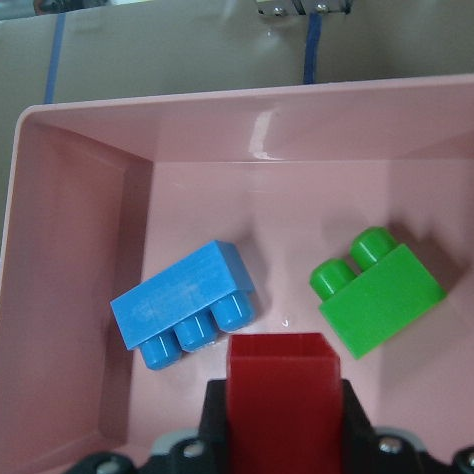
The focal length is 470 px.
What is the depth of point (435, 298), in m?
0.26
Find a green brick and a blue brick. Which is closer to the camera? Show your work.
Green brick: pixel (369, 305), depth ≈ 26.8 cm
Blue brick: pixel (174, 312), depth ≈ 31.7 cm
Compare the depths: 26.8 < 31.7
Closer to the camera: green brick
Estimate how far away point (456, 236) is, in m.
0.29
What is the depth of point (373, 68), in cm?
31.8
